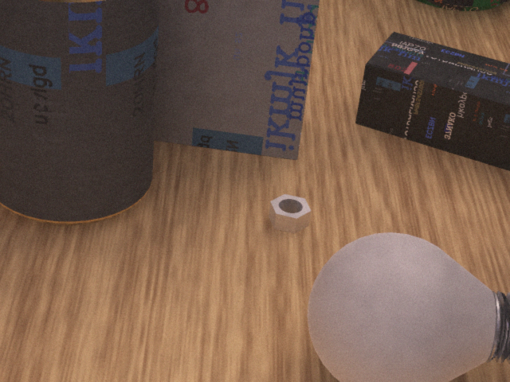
How far is the spot at 158,343 from where the picture was taken (cm)? Tell me briefly.
37.7cm, roughly.
The spot at 239,75 or the spot at 147,309: which one is farther away from the camera? Tell me briefly.
Probably the spot at 239,75.
The nut near 289,213 — depth (cm)? Tell me briefly.
The camera is 43.8cm from the nut near 289,213.
Which has the larger depth value, the spot at 10,60 or the spot at 413,134? Tell me briefly.
The spot at 413,134 is the more distant one.
Estimate how far from the lens the spot at 283,196 is. In cm, please. Tell me briefly.
44.8cm from the camera.
Compute the norm of the vector from the spot at 413,134 to the nut near 289,213. In cm, please. Tell me briefly.
My estimate is 10.5cm.
Checking: how far is the spot at 117,64 from the spot at 283,196 (cm)? Tell me briefly.
Estimated: 10.1cm.
